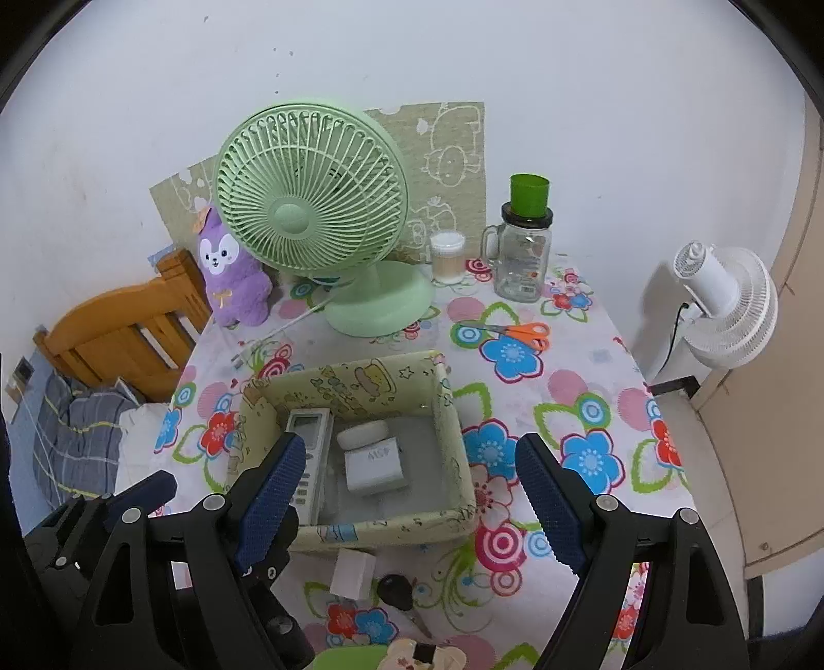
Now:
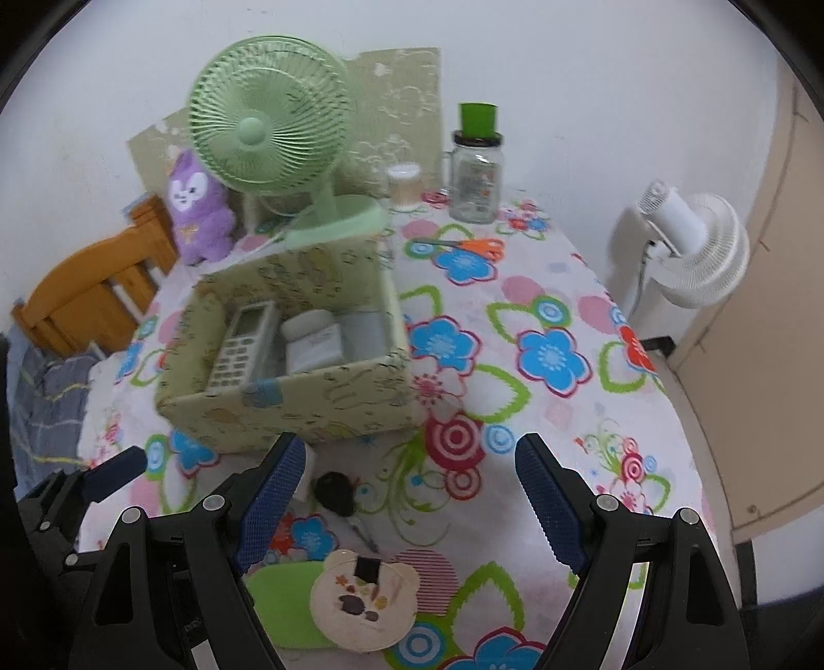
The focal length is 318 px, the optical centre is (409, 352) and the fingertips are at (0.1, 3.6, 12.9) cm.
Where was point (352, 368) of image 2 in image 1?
[425, 522]
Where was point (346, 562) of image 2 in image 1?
[407, 647]
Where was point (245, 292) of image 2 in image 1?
[298, 399]
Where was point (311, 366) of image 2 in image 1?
[371, 483]
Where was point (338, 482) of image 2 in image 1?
[398, 582]
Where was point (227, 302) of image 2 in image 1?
[278, 405]
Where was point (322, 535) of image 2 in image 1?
[383, 625]
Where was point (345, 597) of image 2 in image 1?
out of view
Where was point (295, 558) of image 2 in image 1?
[359, 642]
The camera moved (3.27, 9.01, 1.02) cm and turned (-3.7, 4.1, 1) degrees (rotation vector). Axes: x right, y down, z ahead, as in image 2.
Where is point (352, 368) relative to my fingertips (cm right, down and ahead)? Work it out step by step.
In image 1: (425, 522)
Lens distortion: too large to triangulate
Depth ≈ 18.5 cm
Right of the camera = (x - centre x) * depth / focal length = (352 - 409) * 18.5 / 318 = -3.3 cm
Down from the camera = (y - centre y) * depth / focal length = (368 - 352) * 18.5 / 318 = 0.9 cm
From the fingertips = (right, down, depth) - fingertips = (-3.3, 0.9, 18.5) - (0.1, 3.6, 12.9) = (-3.4, -2.7, 5.6) cm
Would the fingertips close on that exact spot? no
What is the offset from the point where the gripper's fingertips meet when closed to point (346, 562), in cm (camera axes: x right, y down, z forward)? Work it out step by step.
In image 1: (407, 647)
Lens distortion: too large to triangulate
Depth ≈ 18.5 cm
Right of the camera ≈ -4.4 cm
Down from the camera ≈ 14.7 cm
From the fingertips = (right, down, depth) - fingertips = (-4.4, 14.7, 18.5) - (0.1, 3.6, 12.9) = (-4.5, 11.1, 5.6) cm
Would the fingertips close on that exact spot? no
